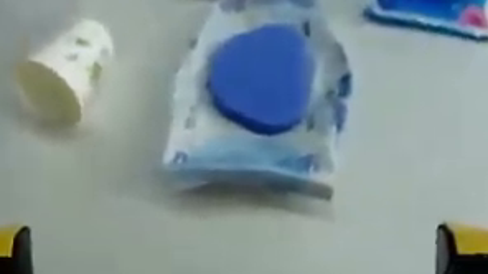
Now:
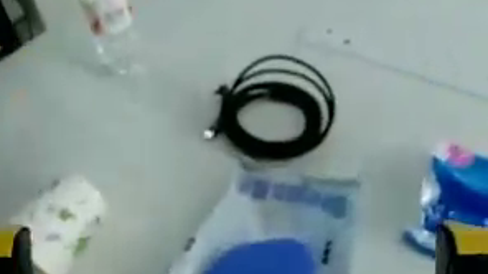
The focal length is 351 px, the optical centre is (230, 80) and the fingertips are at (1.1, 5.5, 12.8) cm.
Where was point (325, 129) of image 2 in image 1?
out of view
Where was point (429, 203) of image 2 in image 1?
out of view
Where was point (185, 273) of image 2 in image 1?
[196, 63]
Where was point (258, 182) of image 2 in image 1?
out of view
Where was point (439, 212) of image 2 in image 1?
out of view
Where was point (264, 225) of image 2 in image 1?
[250, 24]
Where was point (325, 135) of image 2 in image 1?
out of view
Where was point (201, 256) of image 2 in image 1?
[207, 50]
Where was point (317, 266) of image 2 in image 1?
[303, 37]
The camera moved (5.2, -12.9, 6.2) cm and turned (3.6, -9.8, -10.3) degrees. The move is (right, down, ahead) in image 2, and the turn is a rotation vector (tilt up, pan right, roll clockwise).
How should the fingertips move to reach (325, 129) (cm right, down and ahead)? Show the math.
Match in image 1: out of view, so can't triangulate
Depth ~ 29.7 cm
Right of the camera ~ 8.3 cm
Down from the camera ~ 4.3 cm
From the fingertips = (right, down, depth) - fingertips = (8.3, 4.3, 29.7) - (1.1, 5.5, 12.8) = (7.2, -1.2, 16.9) cm
Between the fingers? no
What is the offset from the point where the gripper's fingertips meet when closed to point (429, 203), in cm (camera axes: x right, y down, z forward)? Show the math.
Match in image 1: out of view, so can't triangulate
Depth ~ 21.3 cm
Right of the camera ~ 14.4 cm
Down from the camera ~ 8.9 cm
From the fingertips = (right, down, depth) - fingertips = (14.4, 8.9, 21.3) - (1.1, 5.5, 12.8) = (13.3, 3.4, 8.5) cm
Between the fingers? no
